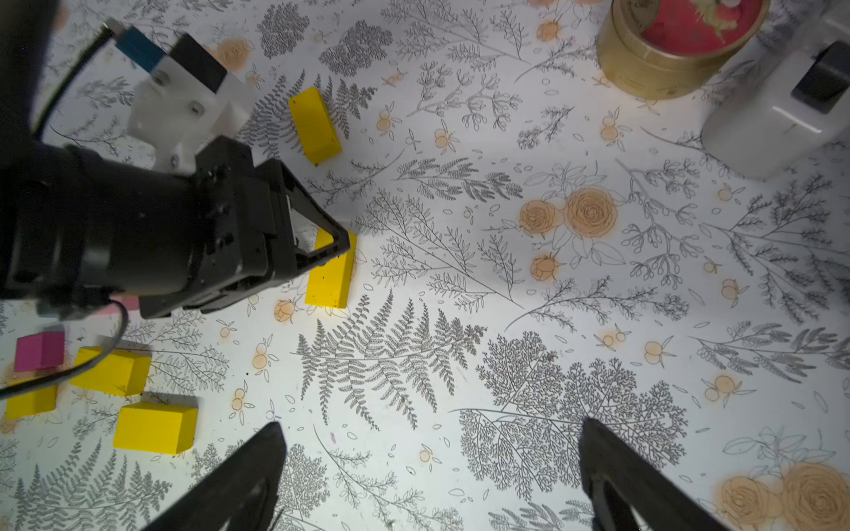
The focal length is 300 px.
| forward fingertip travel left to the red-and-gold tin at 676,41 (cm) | 20 |
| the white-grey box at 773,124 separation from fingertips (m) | 0.28 |
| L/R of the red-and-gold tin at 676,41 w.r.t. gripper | right |
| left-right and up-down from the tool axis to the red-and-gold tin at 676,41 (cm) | right: 17 and up: 13 |
